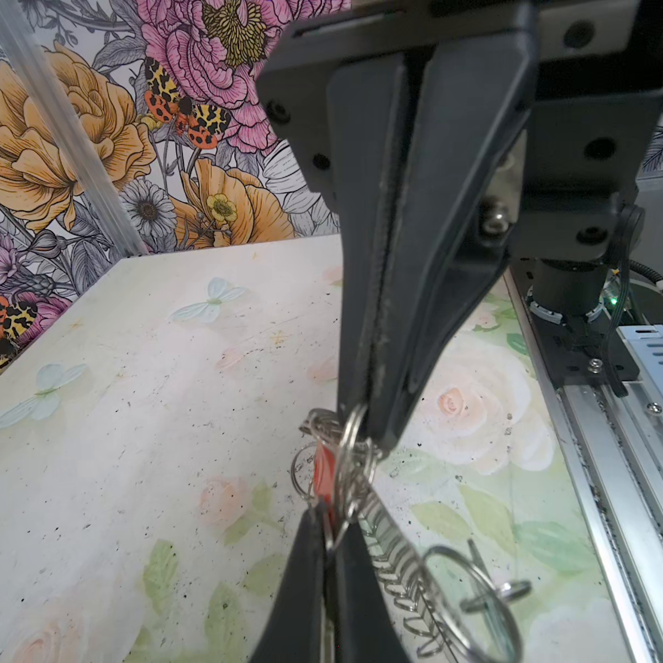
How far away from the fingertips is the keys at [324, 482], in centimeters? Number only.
1.6
